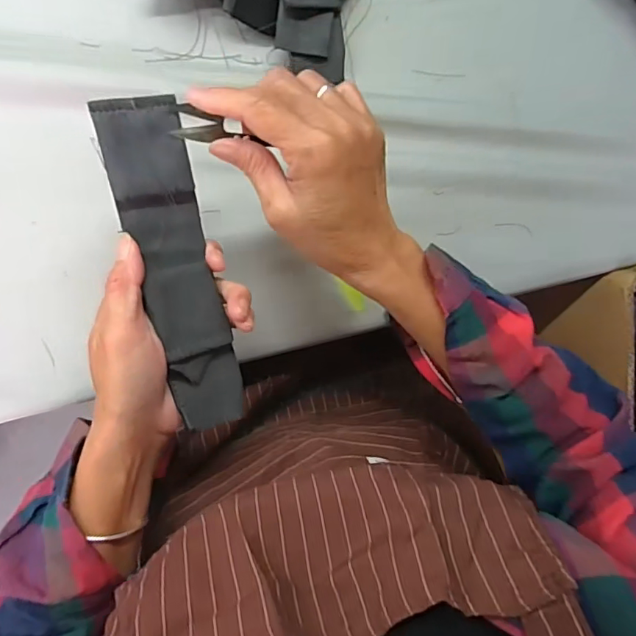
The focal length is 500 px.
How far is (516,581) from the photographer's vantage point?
0.743 ft

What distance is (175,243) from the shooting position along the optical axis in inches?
11.90

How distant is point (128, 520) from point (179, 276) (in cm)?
15.4

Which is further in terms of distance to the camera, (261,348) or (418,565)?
(261,348)

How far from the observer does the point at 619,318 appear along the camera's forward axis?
437 millimetres

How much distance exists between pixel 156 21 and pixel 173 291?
23.3 centimetres

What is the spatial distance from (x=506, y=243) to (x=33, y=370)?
39.4 centimetres

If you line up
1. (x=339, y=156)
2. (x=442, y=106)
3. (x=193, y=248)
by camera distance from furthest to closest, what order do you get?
(x=442, y=106), (x=193, y=248), (x=339, y=156)

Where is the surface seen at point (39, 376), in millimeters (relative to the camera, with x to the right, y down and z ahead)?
(-213, 45, 381)

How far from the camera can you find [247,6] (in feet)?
1.232

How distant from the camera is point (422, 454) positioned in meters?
0.410

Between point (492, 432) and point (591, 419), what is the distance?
0.061 metres

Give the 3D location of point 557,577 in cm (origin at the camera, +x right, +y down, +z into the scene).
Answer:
(10.5, 11.3, 21.9)

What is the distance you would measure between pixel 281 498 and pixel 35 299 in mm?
242

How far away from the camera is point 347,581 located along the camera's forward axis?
0.248m

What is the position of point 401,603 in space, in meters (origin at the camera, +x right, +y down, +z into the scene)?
(0.037, 0.127, 0.222)

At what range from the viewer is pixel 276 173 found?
0.933 ft

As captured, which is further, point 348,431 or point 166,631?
point 348,431

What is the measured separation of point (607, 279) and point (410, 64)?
0.255 metres

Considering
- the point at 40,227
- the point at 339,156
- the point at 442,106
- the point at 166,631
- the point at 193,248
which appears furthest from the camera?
the point at 442,106

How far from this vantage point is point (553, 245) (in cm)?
43.4

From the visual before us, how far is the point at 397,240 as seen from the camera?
0.307 meters

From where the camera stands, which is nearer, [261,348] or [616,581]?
[616,581]
